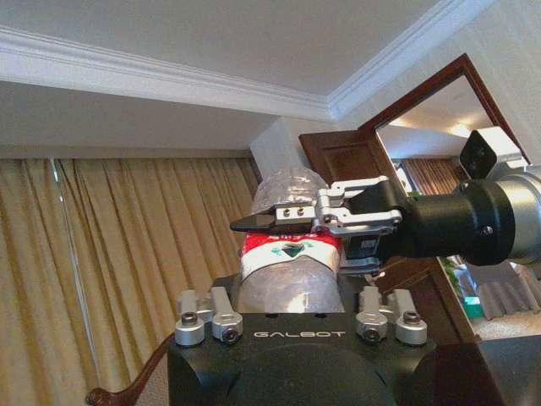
Is the spot at pixel column 346, row 41 in front of the spot at pixel column 363, row 139, as seen from the camera?
(1) No
(2) Yes
Answer: 2
I'm wondering how far the spot at pixel column 441, row 120 is from the spot at pixel column 371, row 97.
(1) 122 centimetres
(2) 254 centimetres
(3) 59 centimetres
Answer: 3
So how far away from us is the spot at pixel column 441, row 120 in this picture?
(1) 115 centimetres
(2) 235 centimetres
Answer: 2
Depth reading at the spot at pixel column 371, row 97?
(1) 145 centimetres
(2) 495 centimetres
(3) 268 centimetres
Answer: 3
